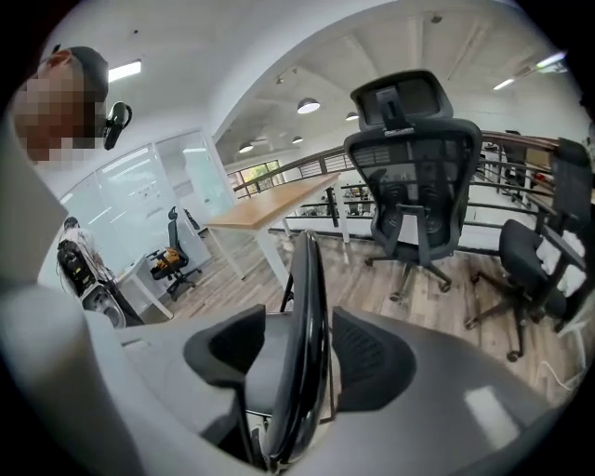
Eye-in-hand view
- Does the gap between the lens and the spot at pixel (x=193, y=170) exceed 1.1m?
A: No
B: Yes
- B
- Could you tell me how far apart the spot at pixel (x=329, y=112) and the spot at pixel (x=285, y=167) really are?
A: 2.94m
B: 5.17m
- B
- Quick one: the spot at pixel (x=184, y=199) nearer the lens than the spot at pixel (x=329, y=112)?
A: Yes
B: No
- A
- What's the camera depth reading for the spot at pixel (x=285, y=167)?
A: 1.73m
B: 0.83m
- A
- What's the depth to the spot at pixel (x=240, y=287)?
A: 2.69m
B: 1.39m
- B
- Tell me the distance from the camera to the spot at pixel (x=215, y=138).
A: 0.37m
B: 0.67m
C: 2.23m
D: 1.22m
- C
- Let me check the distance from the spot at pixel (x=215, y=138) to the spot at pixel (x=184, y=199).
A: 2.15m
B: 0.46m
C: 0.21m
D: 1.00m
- A
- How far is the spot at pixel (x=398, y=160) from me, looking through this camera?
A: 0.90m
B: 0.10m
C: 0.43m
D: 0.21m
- C
